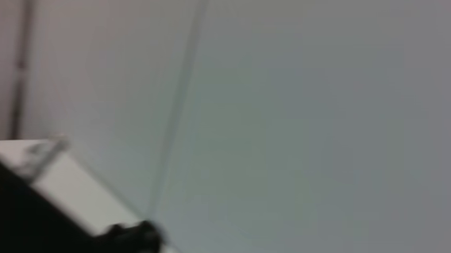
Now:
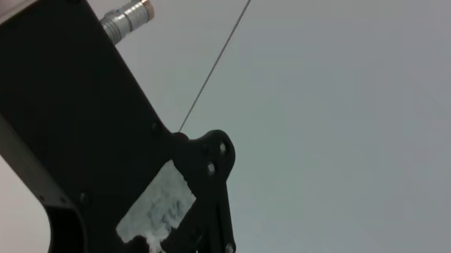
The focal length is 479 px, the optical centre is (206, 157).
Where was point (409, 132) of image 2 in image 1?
[385, 134]
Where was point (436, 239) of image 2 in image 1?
[430, 230]
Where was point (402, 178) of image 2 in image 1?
[388, 177]
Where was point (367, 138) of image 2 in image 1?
[348, 145]
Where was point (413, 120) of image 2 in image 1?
[386, 121]
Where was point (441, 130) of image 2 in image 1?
[414, 127]
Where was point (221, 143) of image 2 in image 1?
moved
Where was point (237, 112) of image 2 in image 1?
[226, 139]
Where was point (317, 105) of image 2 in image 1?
[297, 122]
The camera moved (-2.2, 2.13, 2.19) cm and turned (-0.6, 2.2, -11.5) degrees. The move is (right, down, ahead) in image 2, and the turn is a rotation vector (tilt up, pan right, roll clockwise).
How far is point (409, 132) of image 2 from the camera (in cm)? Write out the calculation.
Match in image 1: (385, 134)
Lens distortion: small
Without the rotation = (385, 134) rotated by (0.6, -2.2, 11.5) degrees = (366, 163)
Parallax in x = 366 − 409 = -43 px
Pixels from centre = 366 − 206 = 160 px
Depth = (focal length × move right − pixels from centre × move ahead) / parallax = (479 × (-2.2) − 160 × 2.19) / (-43) = (-1053.8 − 350.4) / (-43) = -1404.2 / (-43) = 32.7 cm
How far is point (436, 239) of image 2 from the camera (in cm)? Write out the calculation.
Match in image 1: (430, 230)
Lens distortion: small
Without the rotation = (430, 230) rotated by (0.6, -2.2, 11.5) degrees = (390, 264)
Parallax in x = 390 − 436 = -46 px
Pixels from centre = 390 − 206 = 184 px
Depth = (focal length × move right − pixels from centre × move ahead) / parallax = (479 × (-2.2) − 184 × 2.19) / (-46) = (-1053.8 − 402.96) / (-46) = -1456.76 / (-46) = 31.7 cm
